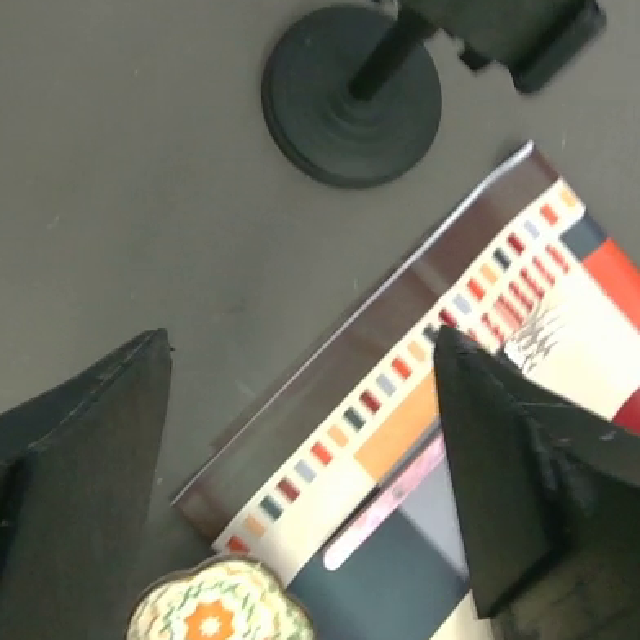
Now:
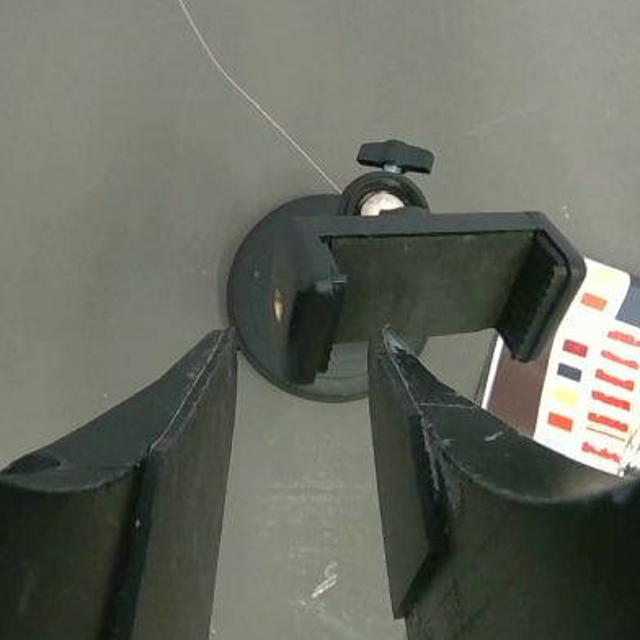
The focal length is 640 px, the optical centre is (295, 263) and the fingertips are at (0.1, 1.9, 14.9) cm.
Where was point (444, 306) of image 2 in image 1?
[490, 17]
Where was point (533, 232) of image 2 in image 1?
out of view
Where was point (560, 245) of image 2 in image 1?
out of view
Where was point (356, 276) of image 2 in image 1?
out of view
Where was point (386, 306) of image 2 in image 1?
out of view
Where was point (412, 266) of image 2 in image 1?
out of view
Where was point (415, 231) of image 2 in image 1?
out of view
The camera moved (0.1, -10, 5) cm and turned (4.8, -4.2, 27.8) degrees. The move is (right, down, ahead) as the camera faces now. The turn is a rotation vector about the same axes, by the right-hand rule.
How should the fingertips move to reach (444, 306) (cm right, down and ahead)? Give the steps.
Match in image 1: (490, 17)
Lens distortion: small
Corrected for the turn = (490, 17) rotated by (-4.8, 4.2, -27.8) degrees = (409, -1)
Disparity in y = -1 - 306 = -307 px
Pixels from centre = -1 - 263 = -264 px
Depth = (focal length · move down - pixels from centre · move ahead) / disparity = (640 · (-10) - (-264) · 5) / (-307) = (-6400 - (-1320)) / (-307) = -5080 / (-307) = 16.5 cm
Right of the camera = (x - centre x) · depth / focal length = (444 - 295) · 16.5 / 640 = 3.8 cm
Down from the camera = (y - centre y) · depth / focal length = (306 - 263) · 16.5 / 640 = 1.1 cm
Offset = (right, down, depth) - fingertips = (3.8, 1.1, 16.5) - (0.1, 1.9, 14.9) = (3.7, -0.8, 1.6) cm
Is that point where the fingertips would close? no
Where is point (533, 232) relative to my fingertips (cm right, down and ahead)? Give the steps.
Match in image 1: out of view, so can't triangulate
Depth ≈ 15.7 cm
Right of the camera = (x - centre x) · depth / focal length = (533 - 295) · 15.7 / 640 = 5.8 cm
Down from the camera = (y - centre y) · depth / focal length = (232 - 263) · 15.7 / 640 = -0.8 cm
Offset = (right, down, depth) - fingertips = (5.8, -0.8, 15.7) - (0.1, 1.9, 14.9) = (5.7, -2.7, 0.8) cm
Is that point where the fingertips would close? no
